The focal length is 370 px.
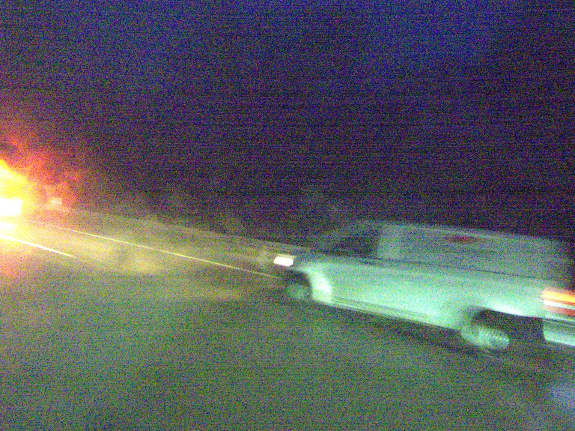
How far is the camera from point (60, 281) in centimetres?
690

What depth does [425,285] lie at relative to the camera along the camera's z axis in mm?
5714

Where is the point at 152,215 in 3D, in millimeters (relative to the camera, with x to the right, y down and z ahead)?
(-10016, 3, 28424)

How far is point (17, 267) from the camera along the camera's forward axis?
308 inches

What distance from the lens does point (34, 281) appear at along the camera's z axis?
22.3ft

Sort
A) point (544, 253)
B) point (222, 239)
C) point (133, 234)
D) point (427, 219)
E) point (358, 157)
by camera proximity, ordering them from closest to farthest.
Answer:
point (544, 253) < point (427, 219) < point (222, 239) < point (133, 234) < point (358, 157)

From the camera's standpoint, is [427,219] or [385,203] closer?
[427,219]

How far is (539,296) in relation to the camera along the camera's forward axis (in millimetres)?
4889

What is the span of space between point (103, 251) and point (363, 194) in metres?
14.7

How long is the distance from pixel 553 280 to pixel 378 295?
2.51 metres

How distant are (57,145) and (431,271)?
215 ft

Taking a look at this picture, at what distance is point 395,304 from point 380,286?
373 millimetres

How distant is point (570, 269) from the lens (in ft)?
15.8

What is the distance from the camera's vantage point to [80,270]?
816 centimetres

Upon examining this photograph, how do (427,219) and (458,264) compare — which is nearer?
(458,264)

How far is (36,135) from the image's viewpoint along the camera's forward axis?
4682cm

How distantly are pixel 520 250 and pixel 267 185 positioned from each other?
27.9 m

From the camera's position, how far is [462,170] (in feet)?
121

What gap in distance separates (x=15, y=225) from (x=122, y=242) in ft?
18.0

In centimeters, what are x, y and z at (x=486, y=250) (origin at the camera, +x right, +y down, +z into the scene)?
(300, 50, 539)

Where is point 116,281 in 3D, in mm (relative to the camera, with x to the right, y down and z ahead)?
(-3341, 1258, 7460)

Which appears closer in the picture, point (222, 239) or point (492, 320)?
point (492, 320)

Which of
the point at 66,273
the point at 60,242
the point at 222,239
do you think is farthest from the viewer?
the point at 222,239
